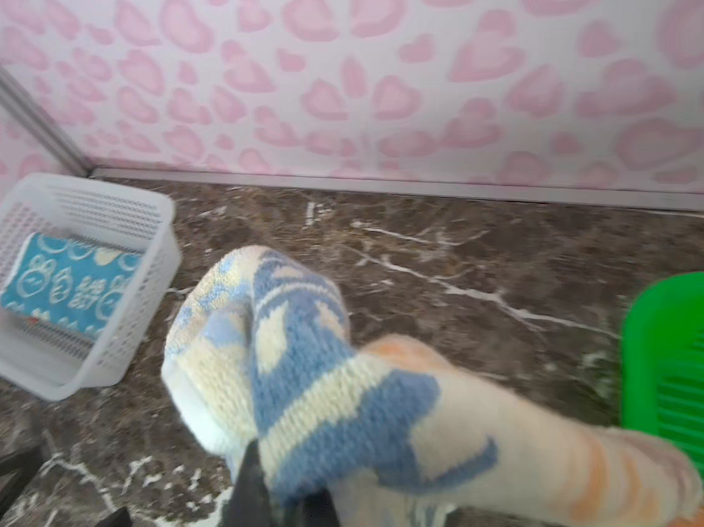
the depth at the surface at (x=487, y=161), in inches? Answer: 21.9 in.
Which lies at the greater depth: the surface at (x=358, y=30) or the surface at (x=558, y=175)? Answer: The surface at (x=558, y=175).
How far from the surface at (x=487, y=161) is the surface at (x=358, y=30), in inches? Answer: 9.0 in.
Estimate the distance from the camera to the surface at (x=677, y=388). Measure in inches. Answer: 17.2 in.
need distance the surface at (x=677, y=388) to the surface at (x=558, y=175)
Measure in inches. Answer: 9.4 in.
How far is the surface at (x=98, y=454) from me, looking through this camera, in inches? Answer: 19.3 in.
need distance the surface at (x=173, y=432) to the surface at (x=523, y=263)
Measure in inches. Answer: 17.6 in.
